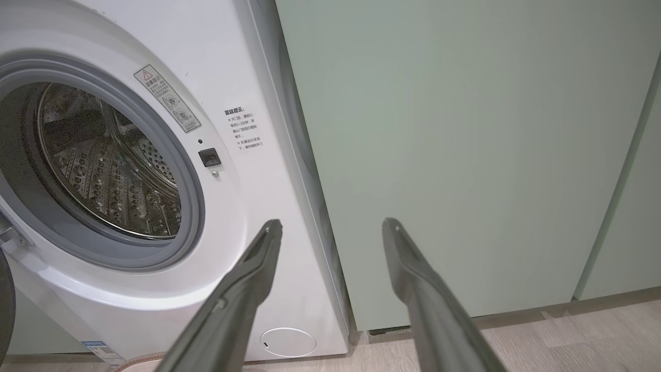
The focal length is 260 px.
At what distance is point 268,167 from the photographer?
31.9 centimetres

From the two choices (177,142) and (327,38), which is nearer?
(327,38)

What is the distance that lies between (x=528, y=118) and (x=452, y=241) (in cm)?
19.3

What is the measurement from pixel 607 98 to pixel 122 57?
22.54 inches

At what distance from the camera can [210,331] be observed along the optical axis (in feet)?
0.20

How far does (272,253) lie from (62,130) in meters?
0.69

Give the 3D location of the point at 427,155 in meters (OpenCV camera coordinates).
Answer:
(0.125, -0.066, 0.324)

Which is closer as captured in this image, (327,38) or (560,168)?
(327,38)

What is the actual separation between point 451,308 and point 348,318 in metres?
0.51

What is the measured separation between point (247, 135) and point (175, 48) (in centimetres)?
10.9

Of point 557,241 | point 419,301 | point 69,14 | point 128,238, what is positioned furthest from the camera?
point 128,238

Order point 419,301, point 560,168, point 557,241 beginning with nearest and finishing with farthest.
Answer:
point 419,301 < point 560,168 < point 557,241

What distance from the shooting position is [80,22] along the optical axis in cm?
25.0

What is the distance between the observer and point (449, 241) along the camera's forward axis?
1.291 ft

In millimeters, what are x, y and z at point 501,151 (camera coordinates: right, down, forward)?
(220, -72, 321)

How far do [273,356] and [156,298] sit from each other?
0.27 meters

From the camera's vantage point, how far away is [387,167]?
332 millimetres

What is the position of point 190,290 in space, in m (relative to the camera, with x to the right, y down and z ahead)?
(-0.260, 0.153, 0.465)

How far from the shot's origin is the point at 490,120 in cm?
30.2

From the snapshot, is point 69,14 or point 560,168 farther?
point 560,168

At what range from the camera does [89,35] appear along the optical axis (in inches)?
10.25

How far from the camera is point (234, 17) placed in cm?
24.3

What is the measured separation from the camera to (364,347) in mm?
578
